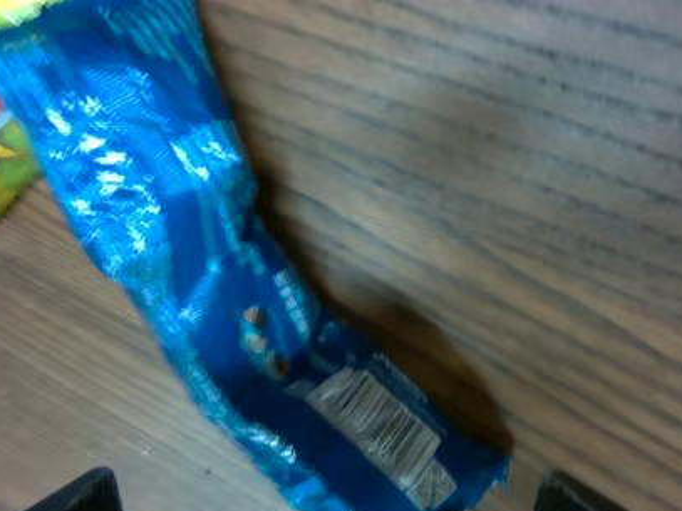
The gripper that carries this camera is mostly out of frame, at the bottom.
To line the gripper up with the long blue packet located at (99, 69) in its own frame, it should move 53 mm left and 67 mm up.
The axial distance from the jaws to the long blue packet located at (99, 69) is 65 mm.
